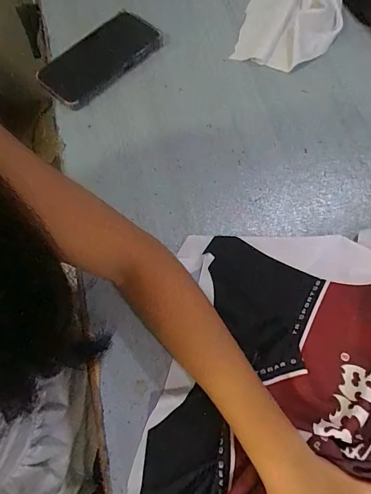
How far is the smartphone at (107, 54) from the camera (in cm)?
51.7
